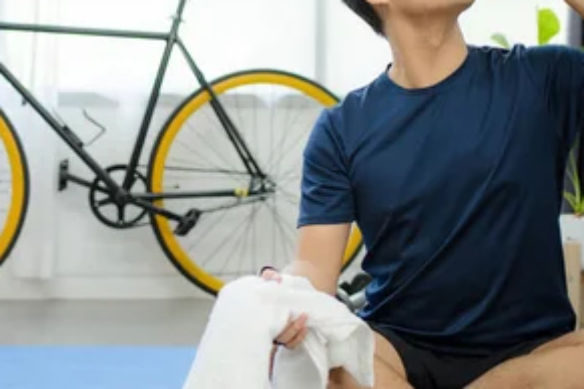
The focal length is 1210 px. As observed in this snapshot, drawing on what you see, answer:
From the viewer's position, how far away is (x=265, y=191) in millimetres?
3406

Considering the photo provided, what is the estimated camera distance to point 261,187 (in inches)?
134

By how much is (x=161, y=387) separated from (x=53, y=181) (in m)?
1.23

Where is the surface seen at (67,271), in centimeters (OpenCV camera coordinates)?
(-65, 22, 353)

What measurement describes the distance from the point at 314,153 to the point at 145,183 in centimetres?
166

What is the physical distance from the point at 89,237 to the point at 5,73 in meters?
0.58

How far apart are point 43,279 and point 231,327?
2160 millimetres

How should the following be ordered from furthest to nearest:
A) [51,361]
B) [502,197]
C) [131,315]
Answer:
[131,315], [51,361], [502,197]

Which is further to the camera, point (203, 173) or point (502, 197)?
point (203, 173)

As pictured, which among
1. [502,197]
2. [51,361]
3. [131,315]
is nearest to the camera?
[502,197]

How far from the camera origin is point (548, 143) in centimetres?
170

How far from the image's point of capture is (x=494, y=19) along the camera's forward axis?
377 cm

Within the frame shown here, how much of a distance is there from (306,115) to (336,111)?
1.81 m

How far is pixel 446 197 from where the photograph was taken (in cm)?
168

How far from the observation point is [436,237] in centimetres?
170

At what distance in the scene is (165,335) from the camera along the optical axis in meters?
2.91

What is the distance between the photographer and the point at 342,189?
68.3 inches

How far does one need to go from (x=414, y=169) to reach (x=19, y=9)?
6.55ft

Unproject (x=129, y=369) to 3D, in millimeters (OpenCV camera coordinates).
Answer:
(-327, 352, 2452)

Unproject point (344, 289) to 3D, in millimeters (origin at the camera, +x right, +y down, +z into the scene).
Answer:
(100, 183, 2351)

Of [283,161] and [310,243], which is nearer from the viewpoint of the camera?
[310,243]

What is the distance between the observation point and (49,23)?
3366 mm

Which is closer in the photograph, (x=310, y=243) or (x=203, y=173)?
(x=310, y=243)
